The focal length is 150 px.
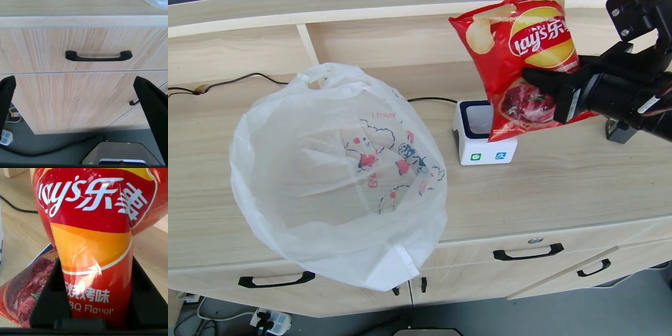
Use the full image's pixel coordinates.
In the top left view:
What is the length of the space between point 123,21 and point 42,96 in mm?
287

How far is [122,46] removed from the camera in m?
0.287

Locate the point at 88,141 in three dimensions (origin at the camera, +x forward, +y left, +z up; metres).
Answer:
(0.945, -0.025, -0.347)

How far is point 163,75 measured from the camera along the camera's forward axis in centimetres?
40.5

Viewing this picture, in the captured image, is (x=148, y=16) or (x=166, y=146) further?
(x=148, y=16)

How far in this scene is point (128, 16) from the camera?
9.02 inches

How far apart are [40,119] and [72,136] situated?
38.7 centimetres

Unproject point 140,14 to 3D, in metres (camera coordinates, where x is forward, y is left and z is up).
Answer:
(0.230, -0.078, 0.099)

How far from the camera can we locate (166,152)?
0.316 ft

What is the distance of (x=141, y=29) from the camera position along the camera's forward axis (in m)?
0.255

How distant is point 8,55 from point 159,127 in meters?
0.253

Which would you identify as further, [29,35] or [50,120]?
[50,120]

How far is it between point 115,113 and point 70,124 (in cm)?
22.4

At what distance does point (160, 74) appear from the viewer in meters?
0.398

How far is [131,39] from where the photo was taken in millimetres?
273

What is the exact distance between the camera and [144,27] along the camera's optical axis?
25.3 cm

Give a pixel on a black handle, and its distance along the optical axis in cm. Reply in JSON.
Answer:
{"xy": [98, 59], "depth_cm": 28.8}

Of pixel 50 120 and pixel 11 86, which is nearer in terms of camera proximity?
pixel 11 86
